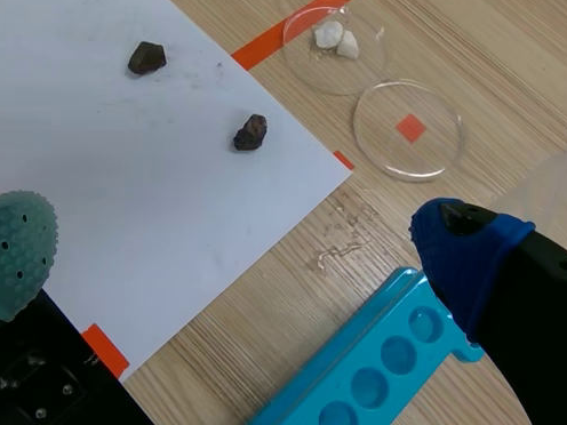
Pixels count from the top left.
How far from point (417, 289) is point (206, 315)? I need it in inches.

That's roughly 5.5 inches.

How far into the scene is point (489, 77), counting from the camera? I need it in inches.

Looks like 15.6 inches.

How far is point (102, 294) from point (457, 102)? I need it in inches.

12.5 inches

How far is point (489, 77) located from point (152, 3)? I need it in inches.

They're about 11.8 inches apart.

What's the camera's distance to point (102, 294)? I need it in inches.

It's roughly 11.1 inches from the lens.

